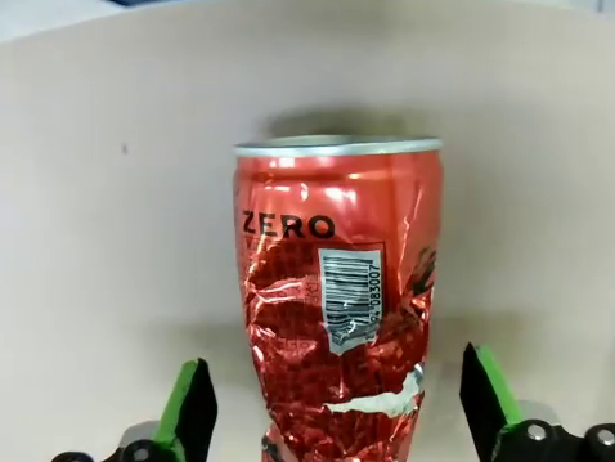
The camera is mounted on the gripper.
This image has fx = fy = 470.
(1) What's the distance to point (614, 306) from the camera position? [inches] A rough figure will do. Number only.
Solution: 6
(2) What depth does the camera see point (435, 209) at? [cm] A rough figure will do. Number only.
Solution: 11
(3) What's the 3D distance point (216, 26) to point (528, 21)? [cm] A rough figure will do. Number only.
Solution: 9
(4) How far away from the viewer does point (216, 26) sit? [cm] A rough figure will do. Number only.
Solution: 13
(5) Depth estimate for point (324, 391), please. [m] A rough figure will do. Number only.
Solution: 0.11
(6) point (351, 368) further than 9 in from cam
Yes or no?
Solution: no
